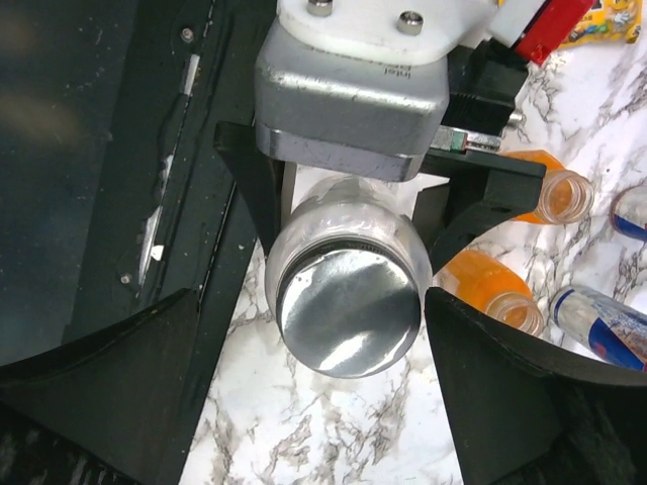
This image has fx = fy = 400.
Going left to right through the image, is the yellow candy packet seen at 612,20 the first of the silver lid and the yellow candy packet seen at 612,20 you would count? no
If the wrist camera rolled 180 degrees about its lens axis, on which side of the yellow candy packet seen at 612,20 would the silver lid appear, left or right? right
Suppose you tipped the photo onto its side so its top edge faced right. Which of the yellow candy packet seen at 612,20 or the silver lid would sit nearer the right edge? the yellow candy packet
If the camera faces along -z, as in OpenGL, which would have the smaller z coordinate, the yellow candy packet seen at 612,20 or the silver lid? the yellow candy packet
